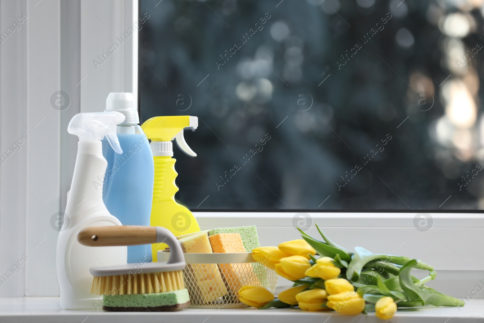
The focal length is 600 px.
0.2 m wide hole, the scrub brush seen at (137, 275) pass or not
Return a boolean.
true

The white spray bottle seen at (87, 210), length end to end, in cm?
25.4 cm

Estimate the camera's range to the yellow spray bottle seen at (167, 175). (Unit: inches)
35.2 in

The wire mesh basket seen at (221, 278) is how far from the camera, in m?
0.801 m

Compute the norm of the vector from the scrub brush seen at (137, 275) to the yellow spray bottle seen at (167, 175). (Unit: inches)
8.1 in

